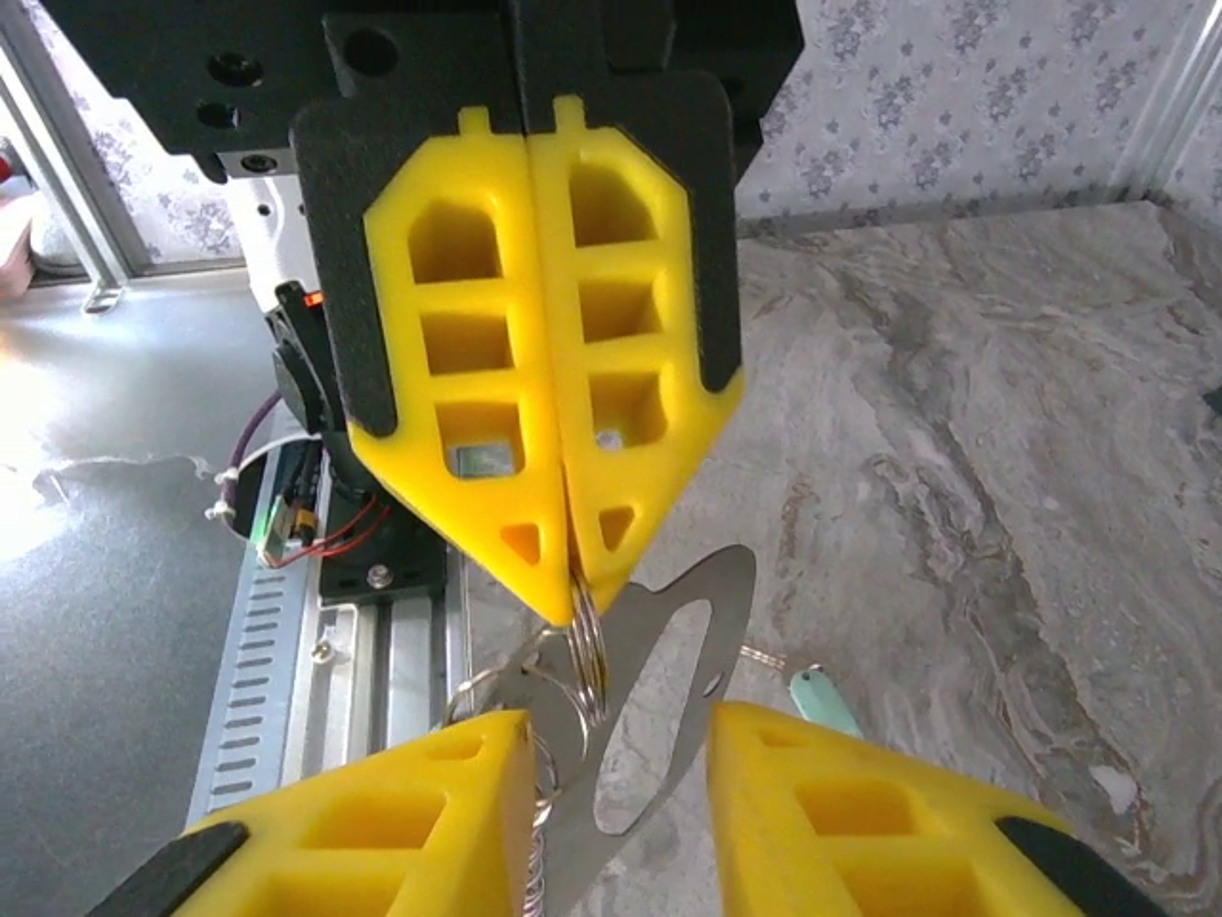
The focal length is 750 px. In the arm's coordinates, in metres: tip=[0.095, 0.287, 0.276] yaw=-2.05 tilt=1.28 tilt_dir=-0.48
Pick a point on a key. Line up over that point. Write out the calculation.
Key: pixel (818, 698)
Where the gripper would land: below the image
Offset right in the image ~ 0.101 m
Offset up in the image ~ 0.147 m
Image right, in the arm's axes = (cos(yaw), sin(yaw)) = (cos(-2.05), sin(-2.05)) = (-0.461, -0.887)
Image up, in the arm's axes = (-sin(yaw), cos(yaw)) = (0.887, -0.461)
Move = offset right * image right + offset up * image up = 0.101 * (-0.461, -0.887) + 0.147 * (0.887, -0.461) = (0.084, -0.157) m
Goal = tip + move = (0.095, 0.287) + (0.084, -0.157) = (0.179, 0.130) m
Length of the move = sqrt(0.084**2 + (-0.157)**2) = 0.178 m
Lined up to begin with (within 0.02 m)? 0.178 >= 0.02, so no
